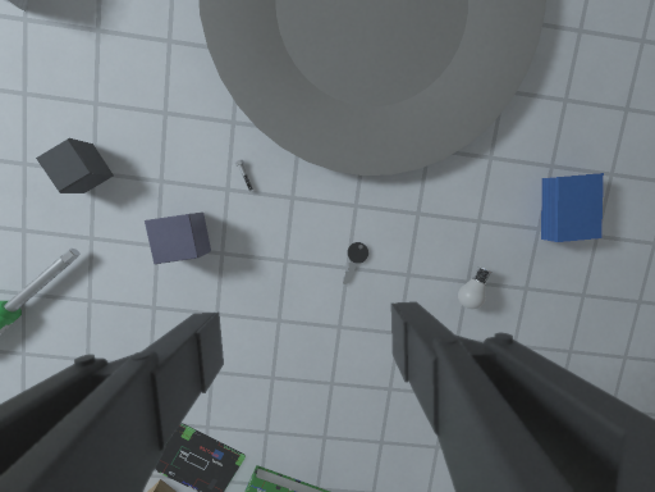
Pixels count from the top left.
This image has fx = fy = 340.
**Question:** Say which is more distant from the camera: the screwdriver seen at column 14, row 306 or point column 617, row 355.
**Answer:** Point column 617, row 355.

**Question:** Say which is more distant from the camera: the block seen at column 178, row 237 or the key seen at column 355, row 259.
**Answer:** The key.

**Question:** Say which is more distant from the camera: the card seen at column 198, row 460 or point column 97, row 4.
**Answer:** The card seen at column 198, row 460.

